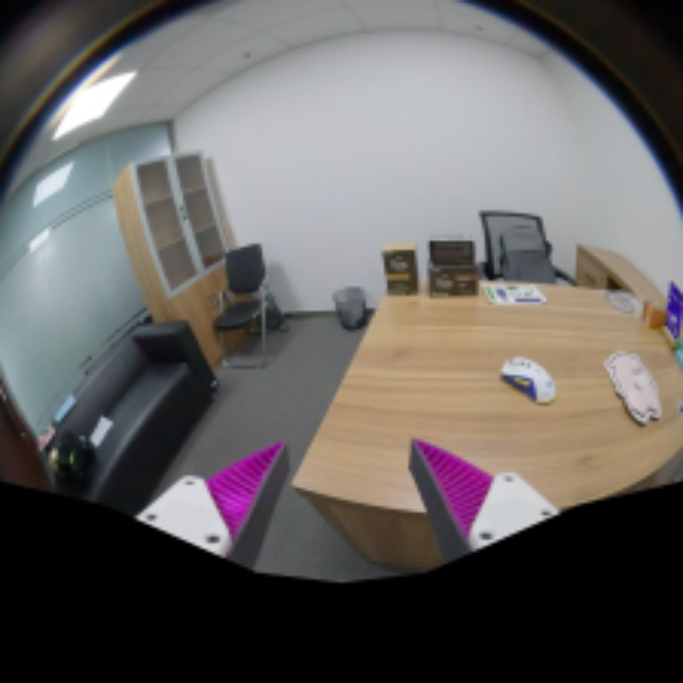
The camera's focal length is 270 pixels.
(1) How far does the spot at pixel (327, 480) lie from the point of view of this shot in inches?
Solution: 13.6 inches
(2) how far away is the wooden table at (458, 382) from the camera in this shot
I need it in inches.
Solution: 17.9 inches
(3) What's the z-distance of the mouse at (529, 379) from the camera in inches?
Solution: 14.8 inches
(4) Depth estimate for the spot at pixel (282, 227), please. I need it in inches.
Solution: 81.9 inches
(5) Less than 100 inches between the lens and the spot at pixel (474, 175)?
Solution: yep
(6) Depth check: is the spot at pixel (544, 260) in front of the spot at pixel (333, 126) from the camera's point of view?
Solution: yep
